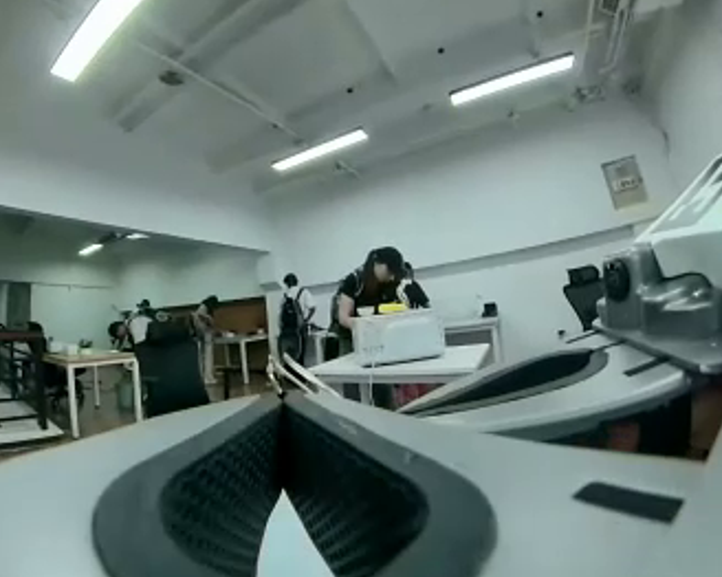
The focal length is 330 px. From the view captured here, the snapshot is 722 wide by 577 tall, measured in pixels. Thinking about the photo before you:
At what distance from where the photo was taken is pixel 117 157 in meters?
2.771

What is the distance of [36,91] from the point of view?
1835 mm

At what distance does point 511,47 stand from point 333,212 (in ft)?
10.068

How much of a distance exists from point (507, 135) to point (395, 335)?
3.450 metres

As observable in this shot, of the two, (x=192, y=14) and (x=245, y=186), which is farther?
(x=245, y=186)

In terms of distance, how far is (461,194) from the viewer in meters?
4.155

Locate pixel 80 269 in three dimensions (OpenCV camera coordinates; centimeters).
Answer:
(-460.8, -16.4, 426.9)

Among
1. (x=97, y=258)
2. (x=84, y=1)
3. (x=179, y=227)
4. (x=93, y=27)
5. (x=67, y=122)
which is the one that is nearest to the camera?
(x=93, y=27)

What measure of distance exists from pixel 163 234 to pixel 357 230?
8.533 ft

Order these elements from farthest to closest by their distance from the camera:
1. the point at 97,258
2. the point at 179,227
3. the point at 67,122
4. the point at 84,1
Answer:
1. the point at 97,258
2. the point at 179,227
3. the point at 67,122
4. the point at 84,1

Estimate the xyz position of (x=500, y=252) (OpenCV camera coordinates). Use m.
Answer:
(1.693, -0.402, 4.041)

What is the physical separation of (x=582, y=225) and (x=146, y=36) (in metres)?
4.897

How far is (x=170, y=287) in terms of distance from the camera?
4.994m

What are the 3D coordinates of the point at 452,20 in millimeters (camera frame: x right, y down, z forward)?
(963, -2335, 2481)

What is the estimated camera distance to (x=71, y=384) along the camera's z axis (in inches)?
86.27

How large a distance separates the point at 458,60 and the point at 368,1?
45.41 inches

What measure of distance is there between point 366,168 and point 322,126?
1.166 metres

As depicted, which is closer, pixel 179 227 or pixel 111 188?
pixel 111 188

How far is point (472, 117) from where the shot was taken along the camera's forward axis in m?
3.651

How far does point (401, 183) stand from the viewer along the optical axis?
4.405m

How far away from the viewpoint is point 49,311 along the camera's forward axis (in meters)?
3.825

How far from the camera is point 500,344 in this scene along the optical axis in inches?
148.51
